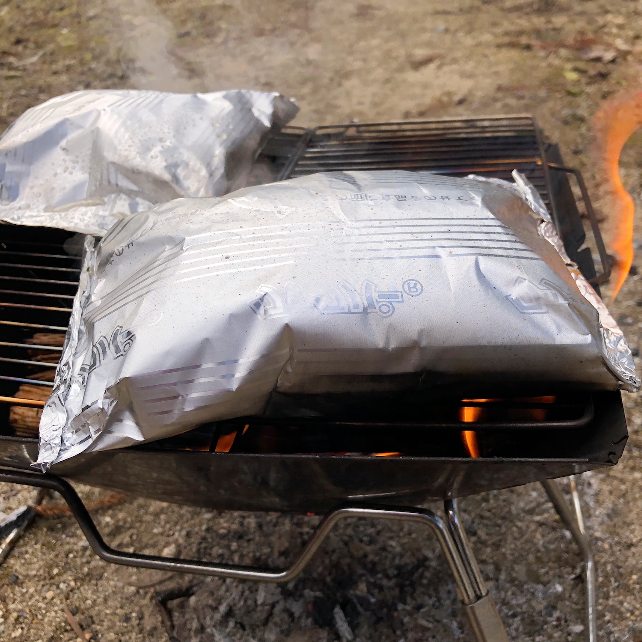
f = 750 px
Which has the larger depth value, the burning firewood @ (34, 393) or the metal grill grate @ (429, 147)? That's the metal grill grate.
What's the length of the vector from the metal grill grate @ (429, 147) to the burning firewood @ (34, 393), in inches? Around 14.8 in.
